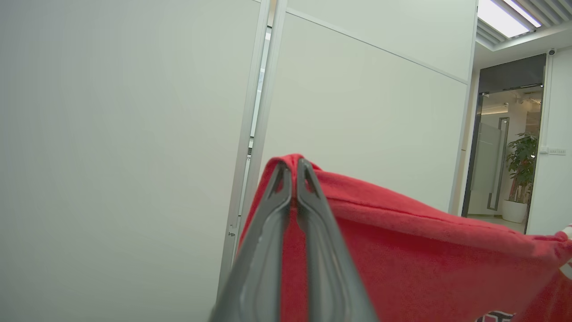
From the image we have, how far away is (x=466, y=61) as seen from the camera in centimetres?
103.4

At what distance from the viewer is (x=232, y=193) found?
2.323 feet

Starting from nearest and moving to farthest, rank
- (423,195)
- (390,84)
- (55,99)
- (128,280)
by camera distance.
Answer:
(55,99) < (128,280) < (390,84) < (423,195)

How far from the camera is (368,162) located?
2.869 ft

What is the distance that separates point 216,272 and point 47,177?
0.54 meters

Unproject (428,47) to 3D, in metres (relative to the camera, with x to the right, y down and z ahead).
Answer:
(0.635, -0.469, 0.946)

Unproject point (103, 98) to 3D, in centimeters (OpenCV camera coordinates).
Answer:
(-50.0, -15.2, 58.4)

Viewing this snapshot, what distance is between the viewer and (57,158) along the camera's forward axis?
553mm

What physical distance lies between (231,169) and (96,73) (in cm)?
45.7

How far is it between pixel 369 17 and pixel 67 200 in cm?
116.6

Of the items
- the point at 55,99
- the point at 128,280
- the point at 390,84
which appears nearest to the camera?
the point at 55,99

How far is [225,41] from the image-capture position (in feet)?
2.24

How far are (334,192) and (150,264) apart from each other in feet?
2.47

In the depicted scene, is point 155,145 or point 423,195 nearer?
point 155,145

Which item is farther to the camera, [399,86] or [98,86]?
[399,86]

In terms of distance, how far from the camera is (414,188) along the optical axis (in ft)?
3.15

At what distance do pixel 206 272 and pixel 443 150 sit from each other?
3.671 ft

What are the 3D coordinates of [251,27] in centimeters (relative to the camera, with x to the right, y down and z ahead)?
(-11.0, -41.4, 70.8)

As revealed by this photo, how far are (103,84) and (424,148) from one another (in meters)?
1.20

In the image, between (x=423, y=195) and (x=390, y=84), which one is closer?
(x=390, y=84)

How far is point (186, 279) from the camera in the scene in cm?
66.9

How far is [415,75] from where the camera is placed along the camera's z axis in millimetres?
935

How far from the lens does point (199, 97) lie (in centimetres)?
66.5
